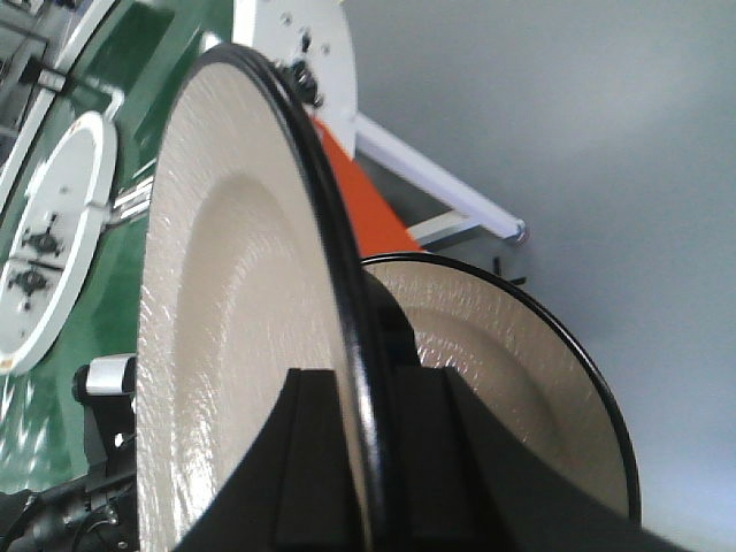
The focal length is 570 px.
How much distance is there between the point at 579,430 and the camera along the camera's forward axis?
257 millimetres

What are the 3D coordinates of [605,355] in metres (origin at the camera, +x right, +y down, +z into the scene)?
(0.478, 0.201, 1.169)

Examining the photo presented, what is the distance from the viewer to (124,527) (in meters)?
0.322

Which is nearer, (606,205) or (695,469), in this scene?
(695,469)

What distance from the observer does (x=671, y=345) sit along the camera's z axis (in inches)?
42.94

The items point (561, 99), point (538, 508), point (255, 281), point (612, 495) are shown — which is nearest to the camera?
point (538, 508)

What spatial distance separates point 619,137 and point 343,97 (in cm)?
77.7

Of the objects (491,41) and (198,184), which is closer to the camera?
(198,184)

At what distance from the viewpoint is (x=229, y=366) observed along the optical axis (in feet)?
0.730

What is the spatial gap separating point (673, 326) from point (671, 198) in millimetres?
265

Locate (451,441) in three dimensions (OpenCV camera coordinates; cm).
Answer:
(1.3, 2.9, 9.1)

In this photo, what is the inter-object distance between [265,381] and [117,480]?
0.591 ft

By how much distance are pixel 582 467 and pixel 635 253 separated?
103.9cm

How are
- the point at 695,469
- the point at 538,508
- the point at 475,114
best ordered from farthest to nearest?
the point at 475,114
the point at 695,469
the point at 538,508

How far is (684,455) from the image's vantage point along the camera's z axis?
1.003 m

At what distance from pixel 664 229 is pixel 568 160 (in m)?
0.291

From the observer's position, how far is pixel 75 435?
90.5 centimetres

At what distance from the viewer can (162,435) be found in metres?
0.242

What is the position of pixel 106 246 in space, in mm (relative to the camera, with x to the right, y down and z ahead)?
(-471, -19, 1014)

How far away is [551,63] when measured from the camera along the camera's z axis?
1478 mm

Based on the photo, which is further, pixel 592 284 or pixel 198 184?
pixel 592 284

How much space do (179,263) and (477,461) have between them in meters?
0.178

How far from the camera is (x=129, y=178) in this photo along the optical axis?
0.999 meters
